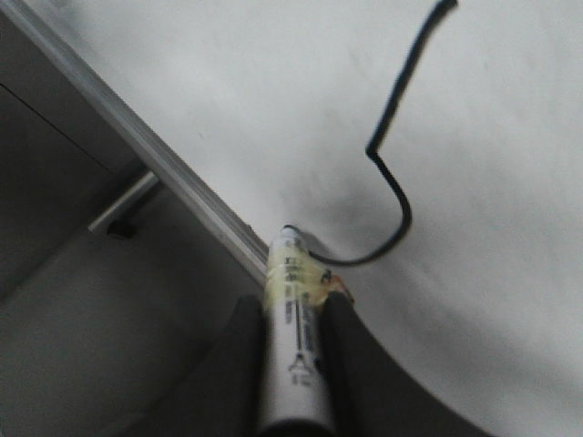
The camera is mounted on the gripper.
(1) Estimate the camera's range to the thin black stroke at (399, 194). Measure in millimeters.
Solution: 165 millimeters
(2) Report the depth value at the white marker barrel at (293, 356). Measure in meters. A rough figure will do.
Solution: 0.09 meters
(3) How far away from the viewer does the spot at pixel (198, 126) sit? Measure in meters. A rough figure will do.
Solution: 0.23 meters
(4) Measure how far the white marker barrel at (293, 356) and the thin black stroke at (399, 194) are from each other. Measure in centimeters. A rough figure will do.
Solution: 9 centimeters
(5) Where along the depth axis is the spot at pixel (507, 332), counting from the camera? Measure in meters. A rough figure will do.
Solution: 0.15 meters
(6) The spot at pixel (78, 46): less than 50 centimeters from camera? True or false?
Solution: true
